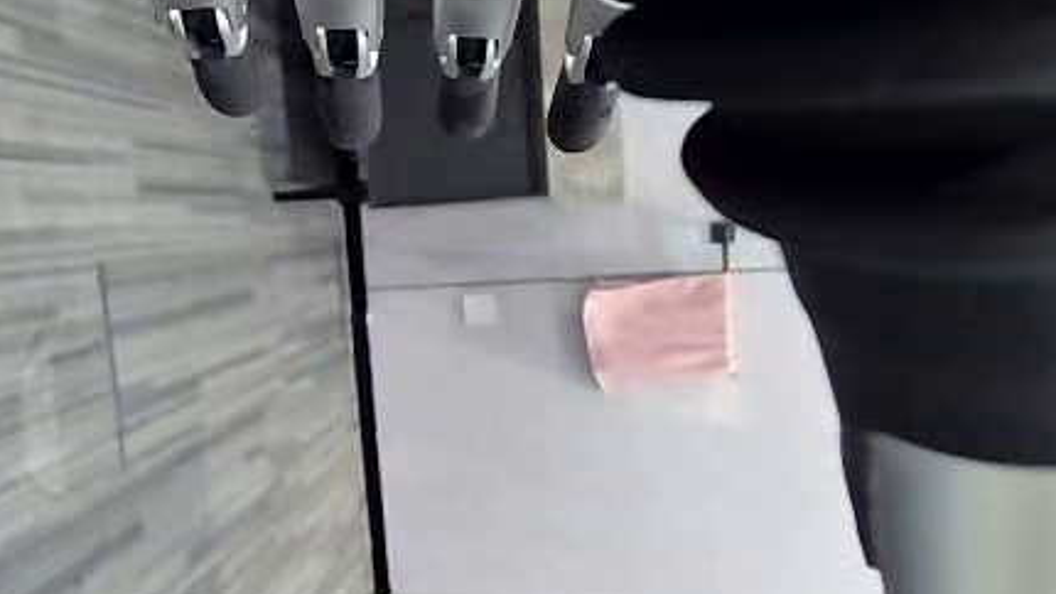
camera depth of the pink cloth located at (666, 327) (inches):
69.8
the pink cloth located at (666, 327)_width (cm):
33.5
